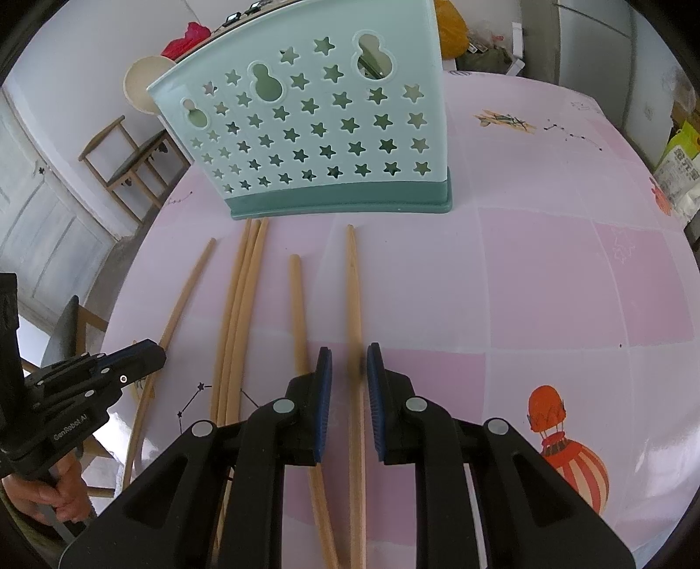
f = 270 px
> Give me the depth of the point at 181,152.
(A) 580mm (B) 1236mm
B
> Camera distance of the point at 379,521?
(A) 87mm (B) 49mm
A
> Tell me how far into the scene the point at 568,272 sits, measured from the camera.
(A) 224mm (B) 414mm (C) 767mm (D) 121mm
D
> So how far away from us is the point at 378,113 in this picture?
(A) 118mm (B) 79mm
A
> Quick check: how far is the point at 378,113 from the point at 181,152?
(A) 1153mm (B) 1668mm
B
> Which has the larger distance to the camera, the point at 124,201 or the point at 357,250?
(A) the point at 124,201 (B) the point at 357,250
A
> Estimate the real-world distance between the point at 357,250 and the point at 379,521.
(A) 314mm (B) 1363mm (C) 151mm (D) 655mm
C
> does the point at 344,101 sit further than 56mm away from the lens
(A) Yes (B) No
A
